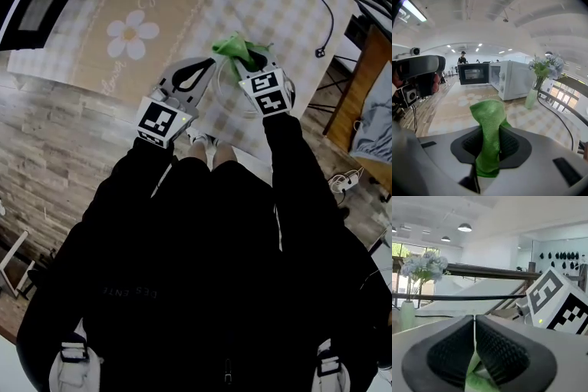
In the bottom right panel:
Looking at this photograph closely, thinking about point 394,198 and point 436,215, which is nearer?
point 394,198

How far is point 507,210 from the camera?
11.396 feet

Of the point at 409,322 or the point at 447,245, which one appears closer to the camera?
the point at 409,322

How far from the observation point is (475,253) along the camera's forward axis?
5.139 metres

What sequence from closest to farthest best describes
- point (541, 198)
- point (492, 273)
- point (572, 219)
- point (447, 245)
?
1. point (492, 273)
2. point (572, 219)
3. point (541, 198)
4. point (447, 245)

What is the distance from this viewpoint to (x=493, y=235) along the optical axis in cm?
411.4

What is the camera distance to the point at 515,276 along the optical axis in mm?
1119

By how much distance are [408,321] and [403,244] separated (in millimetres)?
6025

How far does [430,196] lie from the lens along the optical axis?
9.902 feet

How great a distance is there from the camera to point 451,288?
5.980 m

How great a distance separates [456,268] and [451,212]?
14.885 feet

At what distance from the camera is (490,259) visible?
4584mm

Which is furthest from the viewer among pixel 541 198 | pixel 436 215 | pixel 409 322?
pixel 436 215

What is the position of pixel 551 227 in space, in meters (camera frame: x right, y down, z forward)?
(1.556, -1.514, 2.667)

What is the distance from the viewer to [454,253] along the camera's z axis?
18.355 feet

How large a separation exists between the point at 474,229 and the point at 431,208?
2.038m

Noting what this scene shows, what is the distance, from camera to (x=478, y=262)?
510.1cm

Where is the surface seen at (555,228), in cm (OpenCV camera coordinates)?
(168.1, -150.7, 269.1)

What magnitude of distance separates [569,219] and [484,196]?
2717 millimetres

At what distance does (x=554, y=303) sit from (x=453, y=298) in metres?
0.794

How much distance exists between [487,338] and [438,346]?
0.039 meters

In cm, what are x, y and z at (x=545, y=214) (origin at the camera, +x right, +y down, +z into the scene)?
(144.0, -185.7, 263.5)

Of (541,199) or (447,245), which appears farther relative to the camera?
(447,245)
